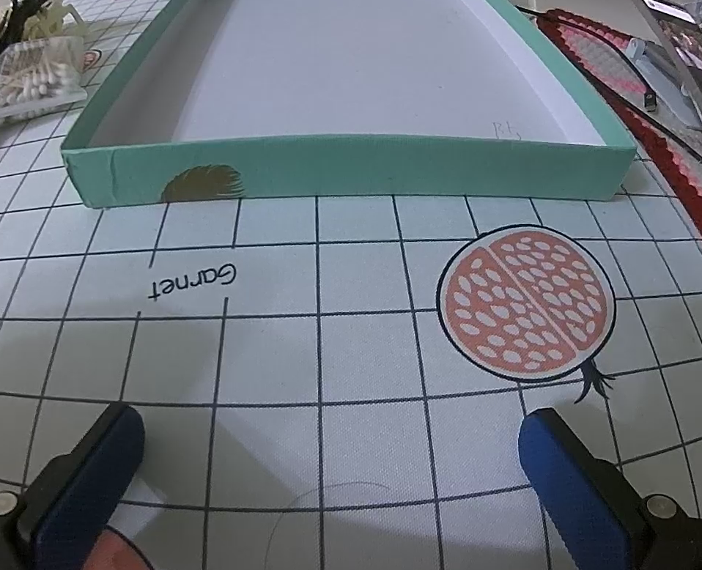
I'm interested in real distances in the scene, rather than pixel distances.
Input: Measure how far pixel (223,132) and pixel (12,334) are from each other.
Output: 127 mm
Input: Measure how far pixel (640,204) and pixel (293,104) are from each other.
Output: 178 mm
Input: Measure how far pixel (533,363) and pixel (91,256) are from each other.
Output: 160 mm
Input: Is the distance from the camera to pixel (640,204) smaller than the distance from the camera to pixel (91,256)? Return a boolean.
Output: False
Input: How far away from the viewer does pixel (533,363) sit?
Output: Pixel (533,363) sits about 132 mm away.
